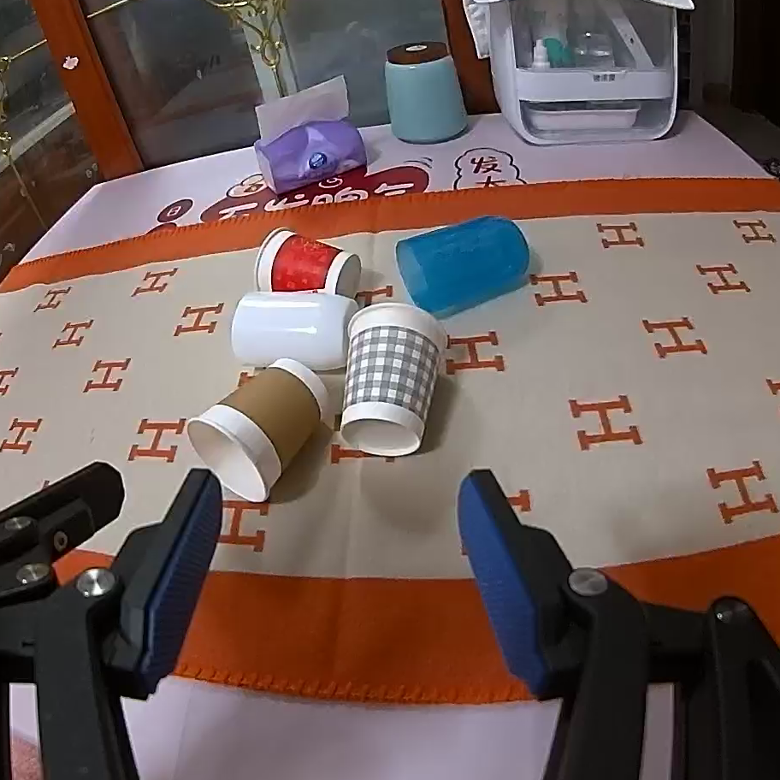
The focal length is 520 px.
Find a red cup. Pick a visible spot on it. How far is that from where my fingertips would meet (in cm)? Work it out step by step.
Where the fingertips would meet: at (343, 487), depth ≈ 12.9 cm
Red cup: at (292, 262), depth ≈ 45.7 cm
Ahead = object depth - fingertip depth = 45.7 - 12.9 = 32.8 cm
Right of the fingertips ≈ -4.2 cm
Down from the fingertips ≈ -10.8 cm
Total distance = √(ahead² + right² + down²) = √(32.8² + (-4.2)² + (-10.8)²) = 34.8 cm
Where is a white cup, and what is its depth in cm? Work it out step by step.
Position in the image: (397, 343)
Opposite edges: (387, 456), (400, 303)
Size in pixels = √((400 - 387)² + (456 - 303)²) = 154 px
True size ≈ 10.6 cm
Distance = focal length · true size / size in pixels = 520 · 10.6 / 154 = 35.8 cm
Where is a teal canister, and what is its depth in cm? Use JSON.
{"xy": [425, 103], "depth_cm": 67.6}
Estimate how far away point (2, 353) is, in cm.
57.1
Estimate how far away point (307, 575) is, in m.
0.305
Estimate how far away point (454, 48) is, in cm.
72.9
